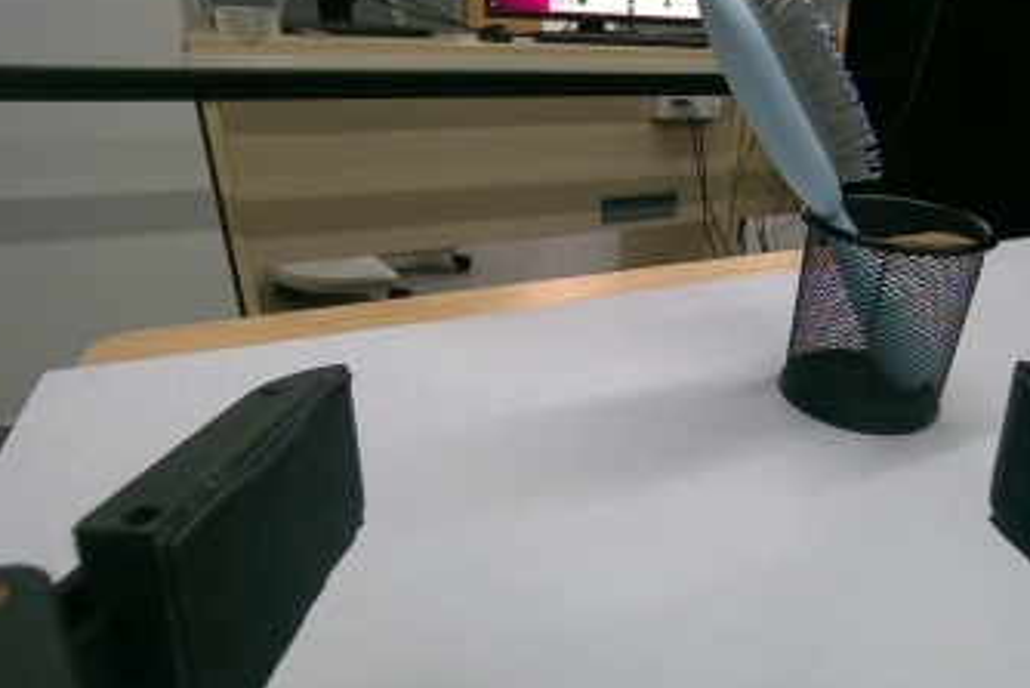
the cup at (889, 276) grip opening: 78 millimetres
the cup at (889, 276) span: 126 millimetres
camera-to-brush at (766, 29) distance: 272 millimetres
measured distance the brush at (766, 29) to the cup at (889, 276): 117 millimetres
